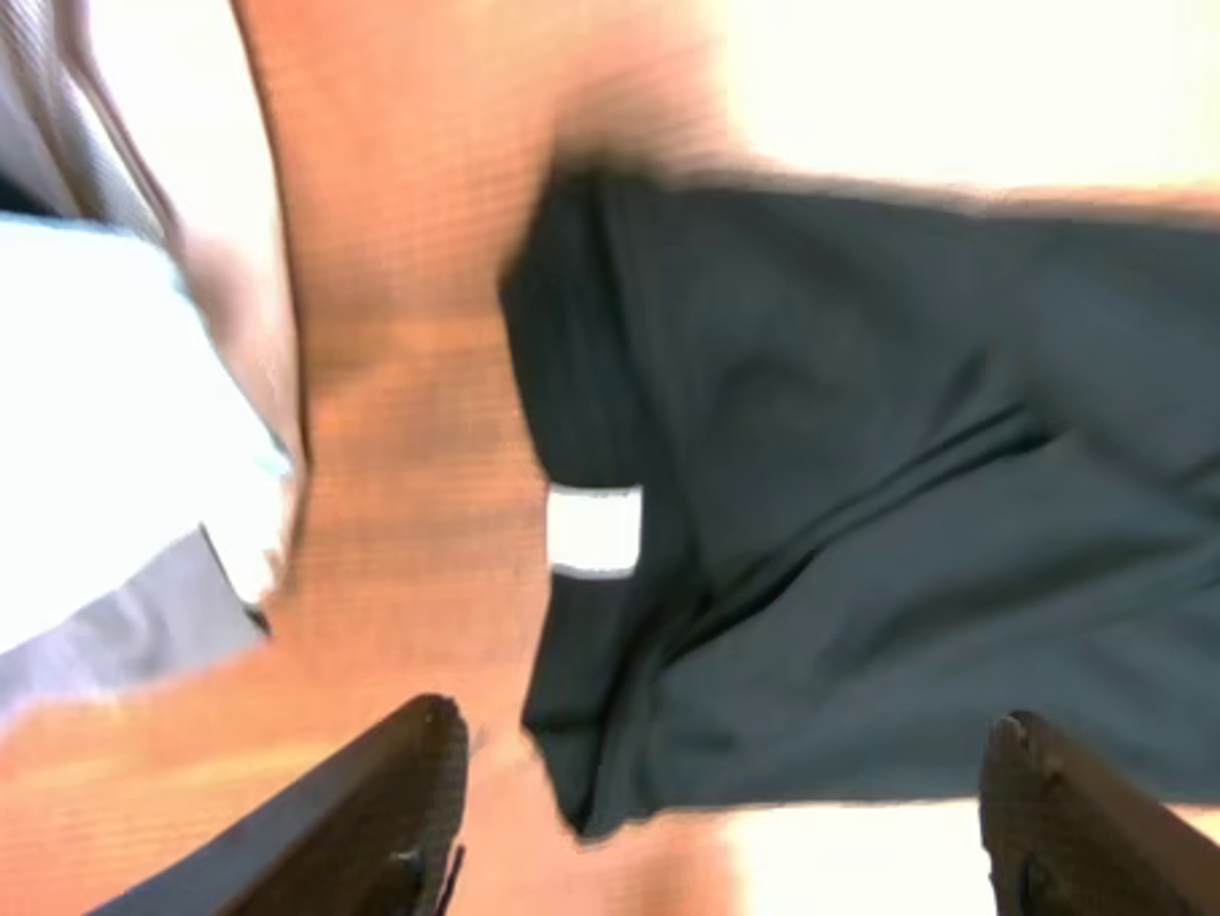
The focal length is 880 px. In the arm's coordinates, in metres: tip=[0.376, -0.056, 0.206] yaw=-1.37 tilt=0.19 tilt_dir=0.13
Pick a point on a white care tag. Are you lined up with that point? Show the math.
White care tag: at (593, 515)
Where the gripper would land: (718, 370)
Error right in the image ≈ -0.043 m
Error up in the image ≈ -0.051 m
Image right, in the arm's axes = (cos(yaw), sin(yaw)) = (cos(-1.37), sin(-1.37)) = (0.199, -0.980)
Image up, in the arm's axes = (-sin(yaw), cos(yaw)) = (0.980, 0.199)
Move = error right * image right + error up * image up = -0.043 * (0.199, -0.980) + (-0.051) * (0.980, 0.199) = (-0.059, 0.032) m
Goal = tip + move = (0.376, -0.056) + (-0.059, 0.032) = (0.317, -0.024) m
Length of the move = sqrt((-0.059)^2 + 0.032^2) = 0.067 m
Lined up (within 0.02 m)? 0.067 >= 0.02, so no
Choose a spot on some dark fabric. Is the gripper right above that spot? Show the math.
Dark fabric: at (1124, 475)
Where the gripper would land: (718, 370)
Error right in the image ≈ 0.145 m
Error up in the image ≈ -0.037 m
Image right, in the arm's axes = (cos(yaw), sin(yaw)) = (cos(-1.37), sin(-1.37)) = (0.199, -0.980)
Image up, in the arm's axes = (-sin(yaw), cos(yaw)) = (0.980, 0.199)
Move = error right * image right + error up * image up = 0.145 * (0.199, -0.980) + (-0.037) * (0.980, 0.199) = (-0.007, -0.149) m
Goal = tip + move = (0.376, -0.056) + (-0.007, -0.149) = (0.369, -0.205) m
Length of the move = sqrt((-0.007)^2 + (-0.149)^2) = 0.149 m
Lined up (within 0.02 m)? 0.149 >= 0.02, so no
